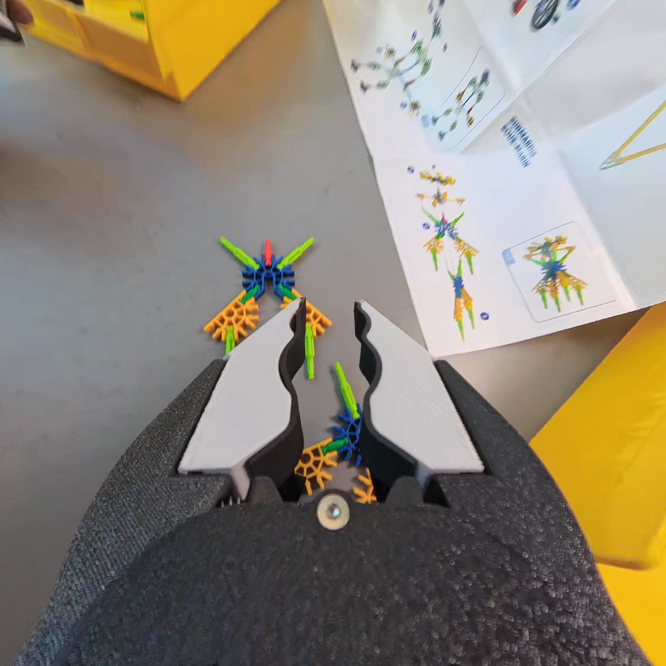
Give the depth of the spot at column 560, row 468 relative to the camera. 0.144 m
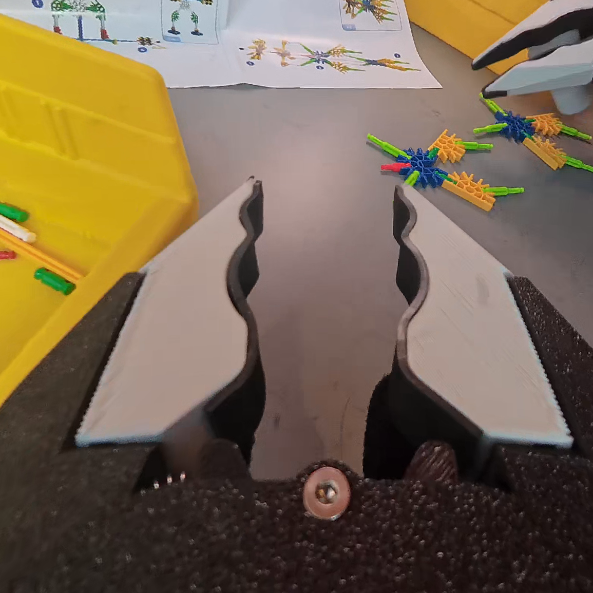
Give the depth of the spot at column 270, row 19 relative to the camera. 0.350 m
